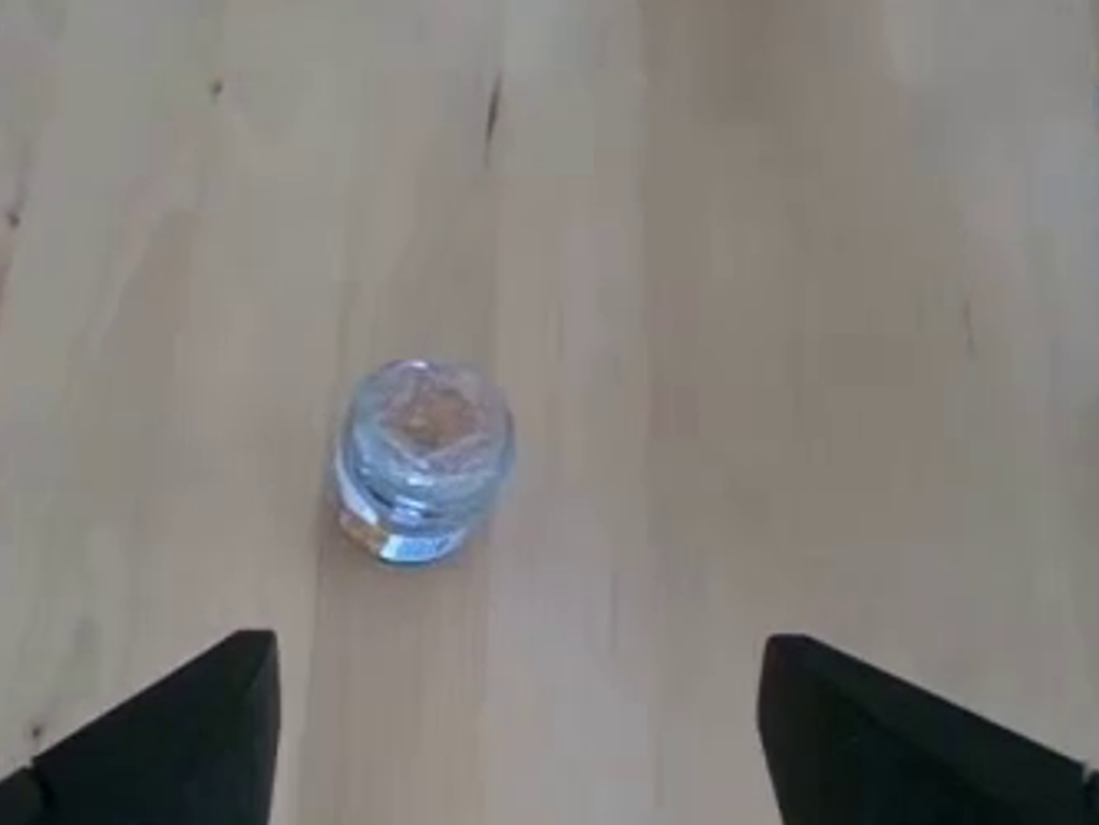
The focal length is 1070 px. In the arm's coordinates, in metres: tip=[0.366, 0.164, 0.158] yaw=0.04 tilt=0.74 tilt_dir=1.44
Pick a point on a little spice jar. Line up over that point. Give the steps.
Little spice jar: pixel (424, 457)
Going straight down, the gripper lands at: (368, 817)
Offset right in the image ≈ 0.006 m
Offset up in the image ≈ 0.074 m
Image right, in the arm's axes = (cos(yaw), sin(yaw)) = (cos(0.04), sin(0.04)) = (0.999, 0.040)
Image up, in the arm's axes = (-sin(yaw), cos(yaw)) = (-0.040, 0.999)
Move = offset right × image right + offset up × image up = 0.006 × (0.999, 0.040) + 0.074 × (-0.040, 0.999) = (0.003, 0.074) m
New position = tip + move = (0.366, 0.164) + (0.003, 0.074) = (0.369, 0.238) m
Distance to move = √(0.003² + 0.074²) = 0.074 m
Already lined up (within 0.02 m)? 0.074 ≥ 0.02, so no
